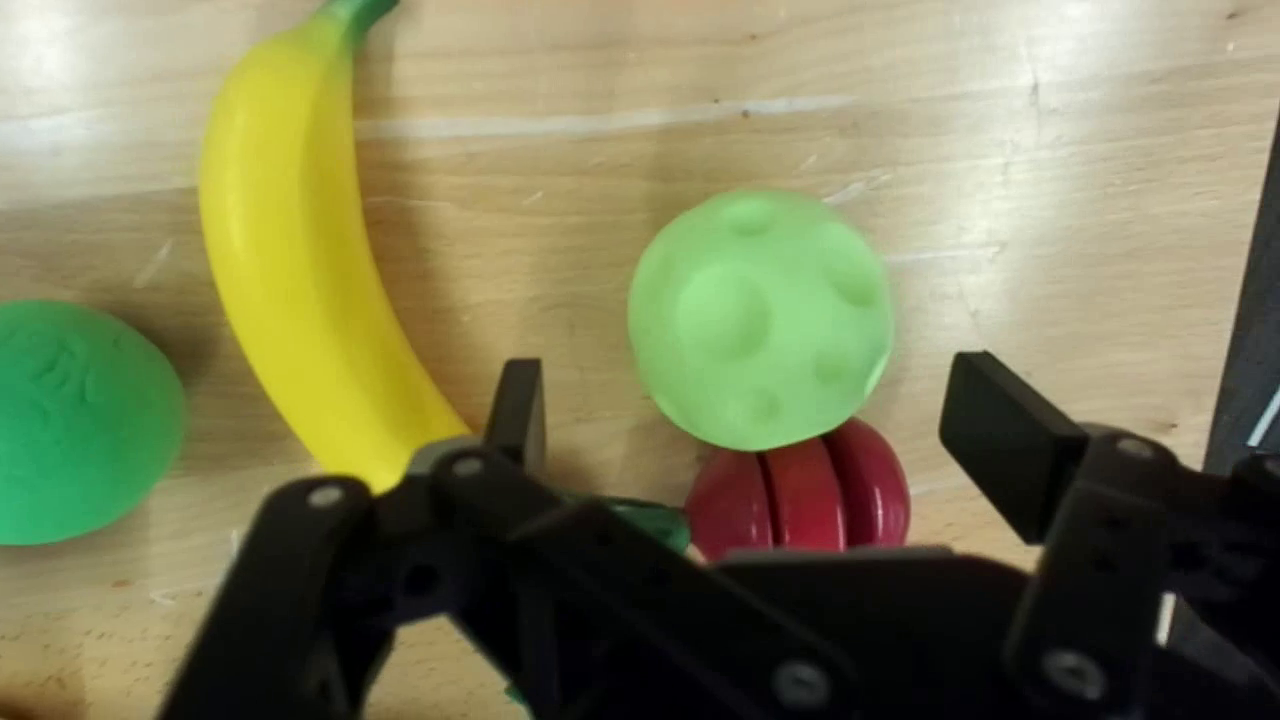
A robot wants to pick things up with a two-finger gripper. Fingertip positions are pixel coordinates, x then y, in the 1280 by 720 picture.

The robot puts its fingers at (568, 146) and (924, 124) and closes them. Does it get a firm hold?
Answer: No

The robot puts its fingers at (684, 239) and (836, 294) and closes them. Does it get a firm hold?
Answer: No

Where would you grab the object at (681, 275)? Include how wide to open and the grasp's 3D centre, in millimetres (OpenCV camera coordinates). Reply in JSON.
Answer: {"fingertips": [[612, 395], [891, 207]], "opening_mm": 83, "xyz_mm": [26, -15, 184]}

